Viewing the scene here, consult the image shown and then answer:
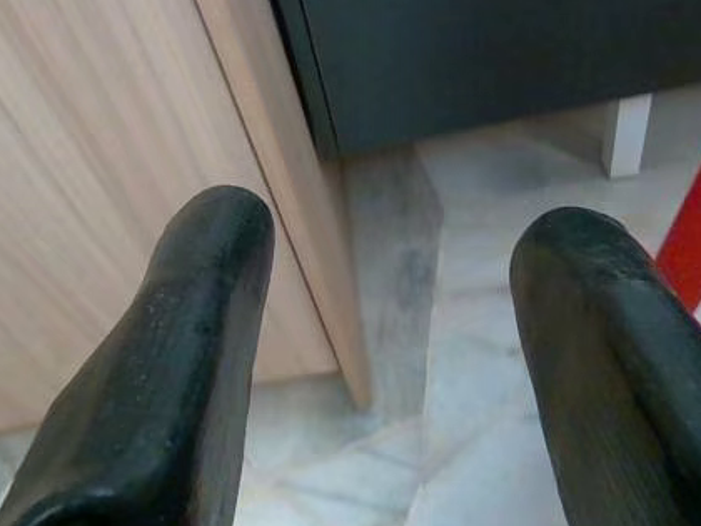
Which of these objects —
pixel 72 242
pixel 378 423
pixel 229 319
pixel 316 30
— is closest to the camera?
pixel 229 319

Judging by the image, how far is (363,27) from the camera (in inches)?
22.47

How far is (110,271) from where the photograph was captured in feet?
1.750

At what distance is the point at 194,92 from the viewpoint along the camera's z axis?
407 mm

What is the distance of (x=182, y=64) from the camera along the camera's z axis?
390 mm

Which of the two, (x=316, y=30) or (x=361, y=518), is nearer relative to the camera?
(x=316, y=30)

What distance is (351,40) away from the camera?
0.580 m

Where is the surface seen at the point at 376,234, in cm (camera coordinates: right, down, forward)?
(3.3, -3.9, 90.6)

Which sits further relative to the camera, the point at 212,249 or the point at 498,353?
the point at 498,353

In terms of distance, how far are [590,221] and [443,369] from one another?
0.690 m

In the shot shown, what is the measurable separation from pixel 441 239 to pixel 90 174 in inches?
20.43

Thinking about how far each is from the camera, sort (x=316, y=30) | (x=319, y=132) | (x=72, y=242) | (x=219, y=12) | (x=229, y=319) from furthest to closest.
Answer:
(x=319, y=132) → (x=316, y=30) → (x=72, y=242) → (x=219, y=12) → (x=229, y=319)

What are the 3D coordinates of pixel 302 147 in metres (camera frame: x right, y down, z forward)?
(-0.042, -0.101, 0.585)

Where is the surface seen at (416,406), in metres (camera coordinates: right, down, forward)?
(0.070, 0.154, 0.747)

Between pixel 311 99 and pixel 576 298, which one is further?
pixel 311 99

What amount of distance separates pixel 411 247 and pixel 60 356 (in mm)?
443

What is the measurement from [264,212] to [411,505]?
636 millimetres

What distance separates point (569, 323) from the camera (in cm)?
8.4

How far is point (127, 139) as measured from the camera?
43.1 centimetres

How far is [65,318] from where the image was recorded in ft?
1.897

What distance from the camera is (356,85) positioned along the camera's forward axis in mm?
617

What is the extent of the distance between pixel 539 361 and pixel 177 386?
0.185ft

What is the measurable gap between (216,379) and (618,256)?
0.049 meters
